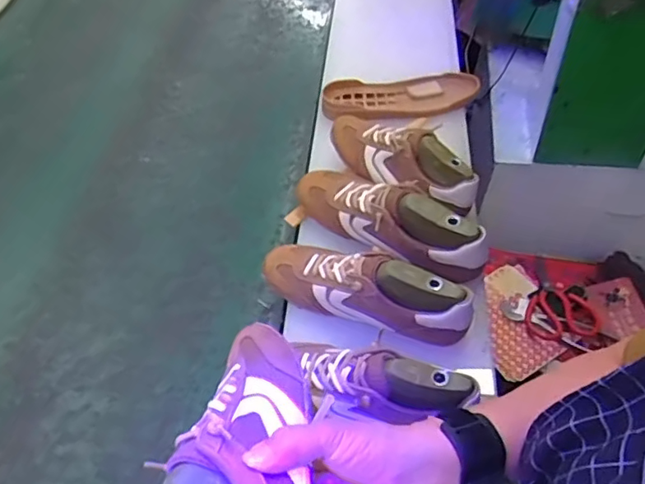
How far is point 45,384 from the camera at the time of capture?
28.25 inches

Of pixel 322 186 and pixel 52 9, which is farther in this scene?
pixel 52 9

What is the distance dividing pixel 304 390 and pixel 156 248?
51.5cm

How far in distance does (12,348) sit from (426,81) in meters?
0.773

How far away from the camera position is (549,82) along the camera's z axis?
1.036 meters

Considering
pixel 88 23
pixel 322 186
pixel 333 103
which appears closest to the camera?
pixel 322 186

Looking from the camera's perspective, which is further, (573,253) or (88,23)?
(88,23)

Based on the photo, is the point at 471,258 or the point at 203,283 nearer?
the point at 471,258

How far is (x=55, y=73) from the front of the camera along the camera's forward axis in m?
1.276

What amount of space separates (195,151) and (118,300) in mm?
342

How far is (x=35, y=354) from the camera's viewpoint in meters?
0.749

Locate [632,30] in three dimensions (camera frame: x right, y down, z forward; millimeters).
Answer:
(411, -281, 749)

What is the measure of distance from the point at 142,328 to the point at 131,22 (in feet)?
2.949

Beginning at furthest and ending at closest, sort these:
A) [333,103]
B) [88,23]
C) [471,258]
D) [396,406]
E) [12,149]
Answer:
[88,23], [12,149], [333,103], [471,258], [396,406]

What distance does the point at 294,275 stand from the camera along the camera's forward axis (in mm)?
675

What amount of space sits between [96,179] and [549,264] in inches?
33.06

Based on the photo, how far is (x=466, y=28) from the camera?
52.66 inches

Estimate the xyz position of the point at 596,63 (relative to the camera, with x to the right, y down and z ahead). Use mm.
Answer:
(391, -255, 806)

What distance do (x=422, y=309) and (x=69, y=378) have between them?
0.468 m

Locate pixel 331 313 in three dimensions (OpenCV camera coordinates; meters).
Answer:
(0.011, 0.087, 0.674)

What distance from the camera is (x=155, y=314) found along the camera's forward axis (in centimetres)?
77.1

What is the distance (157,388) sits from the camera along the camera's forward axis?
0.701 m

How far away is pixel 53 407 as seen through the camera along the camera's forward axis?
69.6 cm
